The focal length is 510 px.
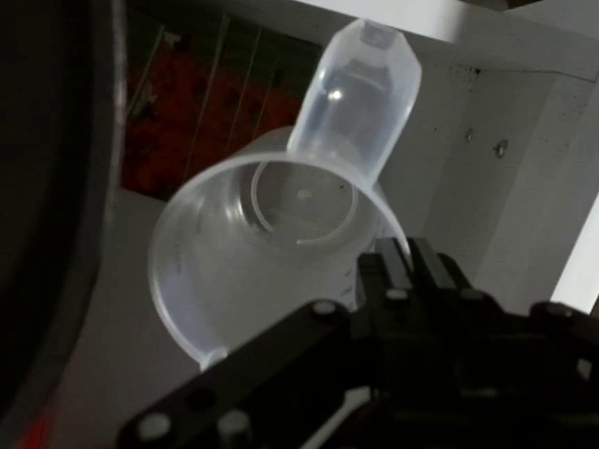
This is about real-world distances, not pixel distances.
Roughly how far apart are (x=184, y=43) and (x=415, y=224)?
0.194 m

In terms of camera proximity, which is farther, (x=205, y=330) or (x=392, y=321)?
(x=205, y=330)

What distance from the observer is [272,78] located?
13.40 inches

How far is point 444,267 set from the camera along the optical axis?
0.492 feet

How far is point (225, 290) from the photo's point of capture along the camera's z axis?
0.206 m

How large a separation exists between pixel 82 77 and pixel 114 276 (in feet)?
0.977

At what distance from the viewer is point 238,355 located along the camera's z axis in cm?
10.4

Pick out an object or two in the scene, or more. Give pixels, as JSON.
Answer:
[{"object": "flat handle", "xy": [360, 101]}]

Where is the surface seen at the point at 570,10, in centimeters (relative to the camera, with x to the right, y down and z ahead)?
(12.7, -10.0, 23.5)

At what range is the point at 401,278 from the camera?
5.56 inches

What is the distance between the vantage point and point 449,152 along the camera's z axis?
0.326 metres

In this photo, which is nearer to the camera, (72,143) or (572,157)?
(72,143)

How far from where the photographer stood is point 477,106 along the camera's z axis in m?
0.301

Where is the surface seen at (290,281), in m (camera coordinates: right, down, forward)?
(-0.004, 0.025, 0.221)

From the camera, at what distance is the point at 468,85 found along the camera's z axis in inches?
12.59

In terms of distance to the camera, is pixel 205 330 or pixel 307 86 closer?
pixel 205 330

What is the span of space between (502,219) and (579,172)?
4.4 centimetres

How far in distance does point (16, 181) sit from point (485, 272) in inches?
7.51
